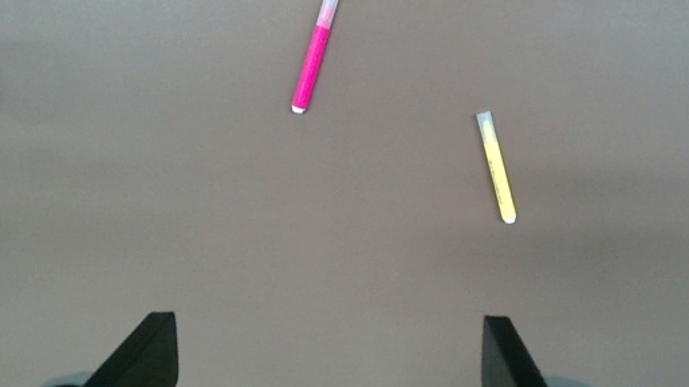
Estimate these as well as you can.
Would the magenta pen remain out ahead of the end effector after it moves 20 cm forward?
yes
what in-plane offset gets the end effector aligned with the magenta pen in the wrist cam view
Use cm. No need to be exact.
left: 5 cm and up: 10 cm
